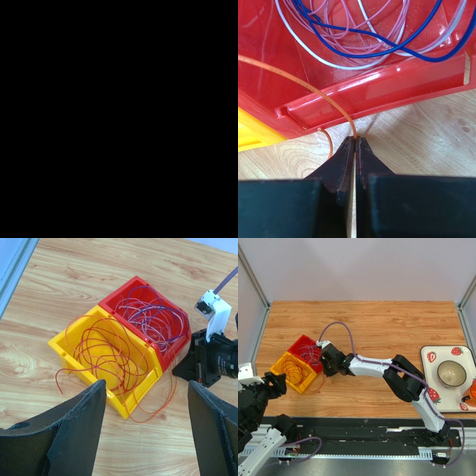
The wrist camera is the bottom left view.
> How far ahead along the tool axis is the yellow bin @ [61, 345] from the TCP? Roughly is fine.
7 in
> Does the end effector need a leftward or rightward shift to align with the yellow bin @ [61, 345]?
left
